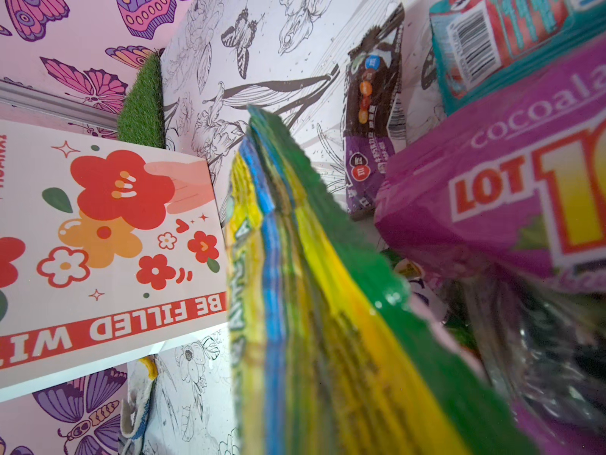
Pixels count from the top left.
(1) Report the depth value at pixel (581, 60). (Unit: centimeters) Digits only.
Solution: 6.3
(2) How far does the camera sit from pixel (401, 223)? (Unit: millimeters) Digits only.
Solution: 93
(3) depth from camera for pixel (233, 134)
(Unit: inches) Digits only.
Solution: 12.7
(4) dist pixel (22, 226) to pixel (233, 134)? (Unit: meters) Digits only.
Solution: 0.206
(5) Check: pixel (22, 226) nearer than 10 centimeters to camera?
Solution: No.
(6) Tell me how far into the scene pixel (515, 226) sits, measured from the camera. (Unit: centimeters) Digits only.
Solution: 6.6
